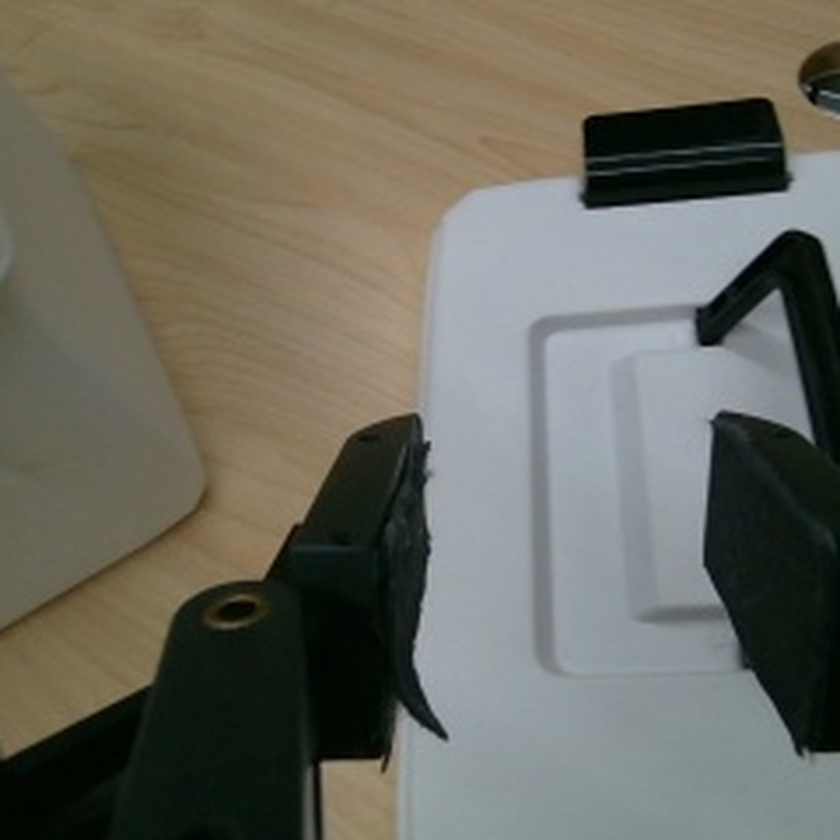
need width of the black latch located at x=680, y=148
A rough figure will do. Spell it out.
three centimetres
Tell me the actual length of the black latch located at x=680, y=148. A rough figure will do. Spell it out.
six centimetres
Give me the range from the camera to the black latch located at x=680, y=148. A rough figure will do. Spell it out.
twenty-five centimetres
